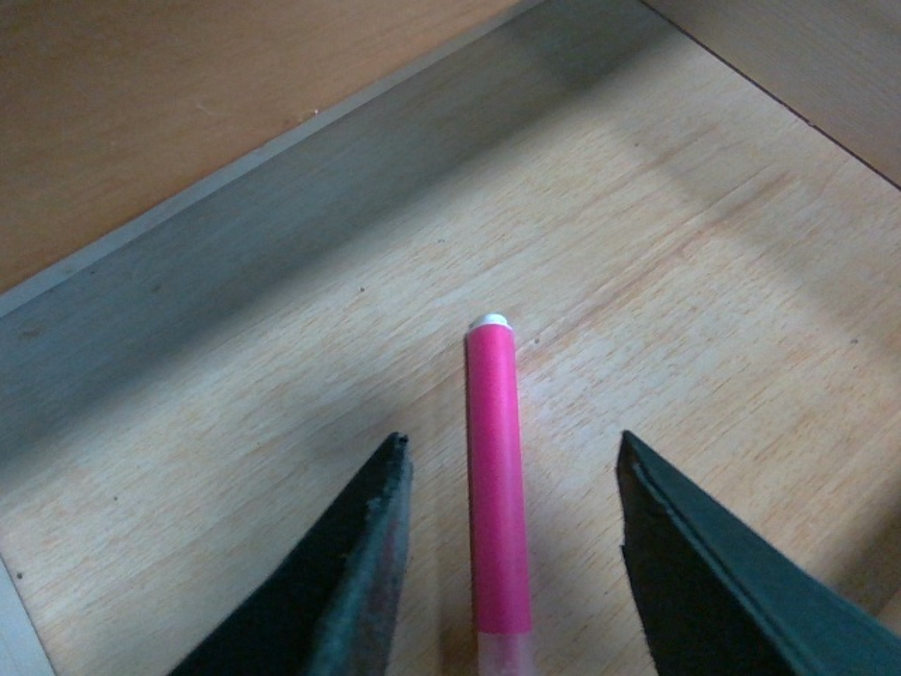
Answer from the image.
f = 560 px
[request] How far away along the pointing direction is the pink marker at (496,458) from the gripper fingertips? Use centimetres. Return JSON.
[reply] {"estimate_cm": 5.6}
